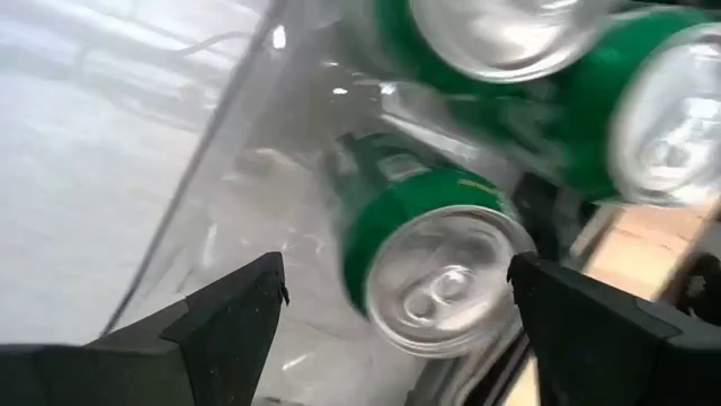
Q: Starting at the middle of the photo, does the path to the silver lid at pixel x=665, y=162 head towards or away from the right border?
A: towards
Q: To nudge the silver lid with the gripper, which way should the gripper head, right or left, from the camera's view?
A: right
